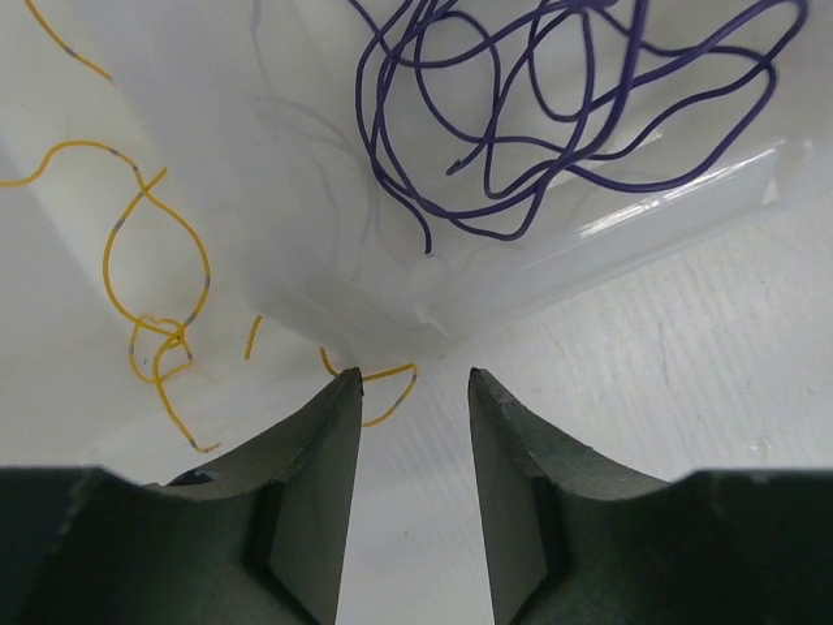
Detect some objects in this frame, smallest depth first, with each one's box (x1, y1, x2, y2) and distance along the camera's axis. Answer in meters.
purple string: [348, 0, 810, 254]; 0.152 m
clear plastic bin: [69, 0, 833, 365]; 0.168 m

